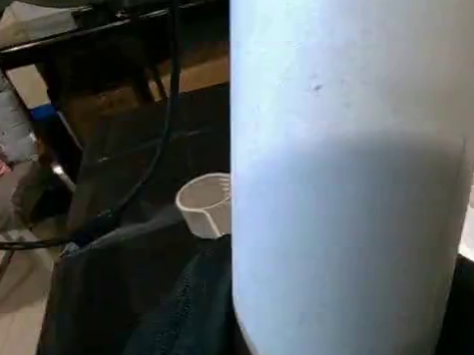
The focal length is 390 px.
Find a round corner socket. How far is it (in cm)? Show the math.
Location: (206, 201)
Edge pixels: (202, 176), (203, 238)
Size in pixels = sqrt((203 - 202)**2 + (238 - 176)**2) = 62 px
Real size ~ 5.9 cm
Depth = focal length * real size / size in pixels = 390 * 5.9 / 62 = 37.1 cm
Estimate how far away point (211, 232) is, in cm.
34.9
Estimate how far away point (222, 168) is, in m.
0.467
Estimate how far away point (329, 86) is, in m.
0.053
